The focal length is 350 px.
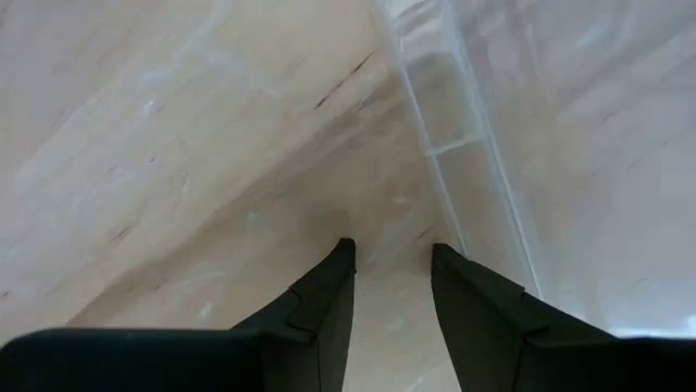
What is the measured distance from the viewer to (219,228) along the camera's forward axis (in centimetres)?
11.2

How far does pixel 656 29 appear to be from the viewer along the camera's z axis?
0.097 metres

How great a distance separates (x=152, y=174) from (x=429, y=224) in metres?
0.087

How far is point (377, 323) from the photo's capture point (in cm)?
11.8

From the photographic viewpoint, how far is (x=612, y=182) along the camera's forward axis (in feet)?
0.352

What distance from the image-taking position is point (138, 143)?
10.6 cm

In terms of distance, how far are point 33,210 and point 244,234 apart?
68 mm

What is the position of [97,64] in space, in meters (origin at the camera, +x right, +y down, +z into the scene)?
(-0.074, -0.039, 0.101)

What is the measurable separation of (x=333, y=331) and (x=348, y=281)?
0.65 inches

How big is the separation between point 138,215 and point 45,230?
32mm

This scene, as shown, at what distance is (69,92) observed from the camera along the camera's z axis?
0.337 ft

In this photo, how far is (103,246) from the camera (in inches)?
4.48

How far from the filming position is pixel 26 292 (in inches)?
4.62

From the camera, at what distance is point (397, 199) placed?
110mm

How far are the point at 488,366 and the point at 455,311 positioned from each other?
0.056 feet

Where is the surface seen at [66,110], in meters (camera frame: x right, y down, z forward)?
(-0.085, -0.027, 0.104)

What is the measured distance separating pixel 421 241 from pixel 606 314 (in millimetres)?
69

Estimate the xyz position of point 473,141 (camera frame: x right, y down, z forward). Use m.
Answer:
(0.037, -0.018, 0.105)
